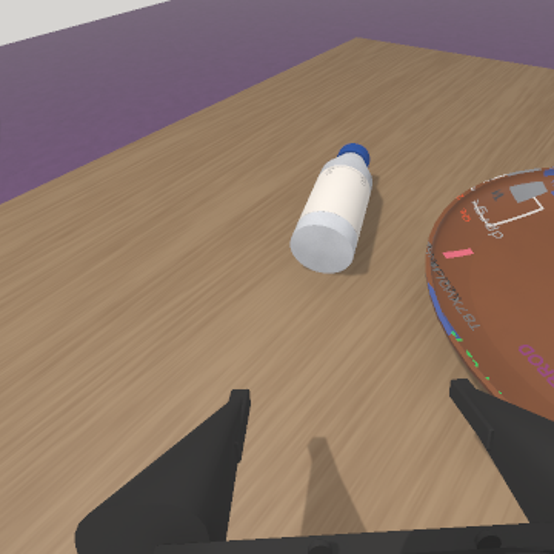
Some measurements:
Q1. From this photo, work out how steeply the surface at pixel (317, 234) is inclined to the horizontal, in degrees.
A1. ~90°

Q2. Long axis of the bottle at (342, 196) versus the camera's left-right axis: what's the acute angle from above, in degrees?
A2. ~71°

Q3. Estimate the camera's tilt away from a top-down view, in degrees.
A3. ~43°

